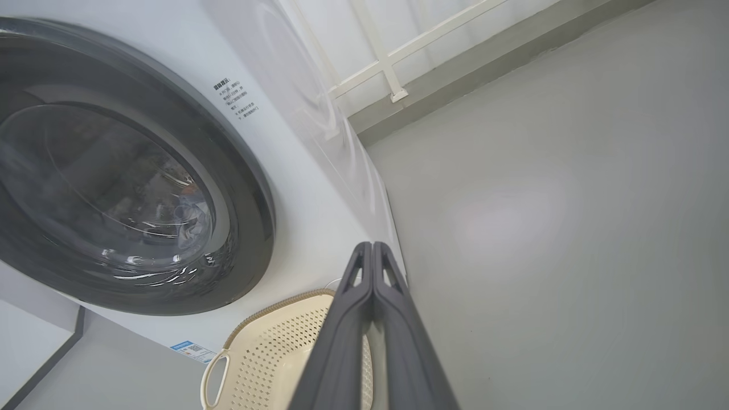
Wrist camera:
Which one is closer to the lens, point (350, 81) or point (92, 126), in this image?
point (92, 126)

Estimate depth: the white washing machine located at (296, 170). (in inches)
If something is missing from the image, reply "missing".
15.5

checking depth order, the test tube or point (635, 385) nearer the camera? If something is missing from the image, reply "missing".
missing

Find the white railing and give the pixel. If something is missing from the image, reply "missing".
(392, 62)

Give a pixel on a cream basket, and its distance along the optical axis in inches. If something is missing from the image, reply "missing".
(274, 341), 24.9 in

